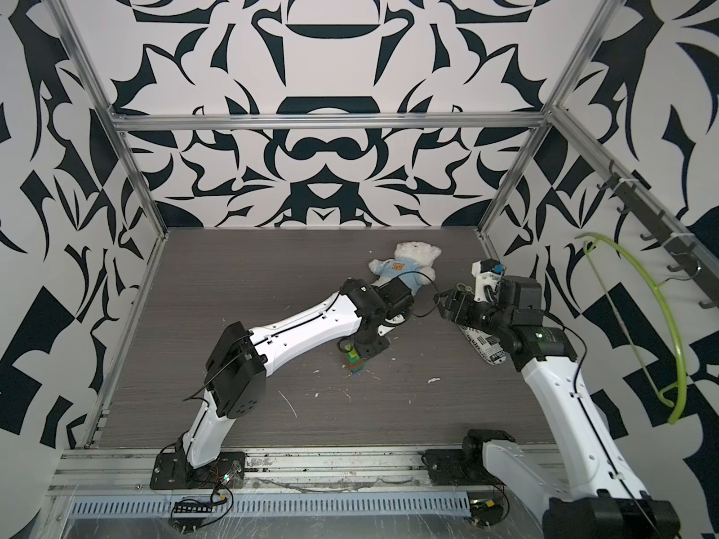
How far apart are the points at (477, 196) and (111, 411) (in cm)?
126.4
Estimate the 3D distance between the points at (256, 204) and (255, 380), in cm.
83.5
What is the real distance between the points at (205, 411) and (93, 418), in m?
0.513
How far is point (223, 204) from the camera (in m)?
1.181
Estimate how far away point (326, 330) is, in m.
0.528
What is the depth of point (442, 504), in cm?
71.9
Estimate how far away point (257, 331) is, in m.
0.504
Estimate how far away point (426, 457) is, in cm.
76.5
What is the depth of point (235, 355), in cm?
53.5
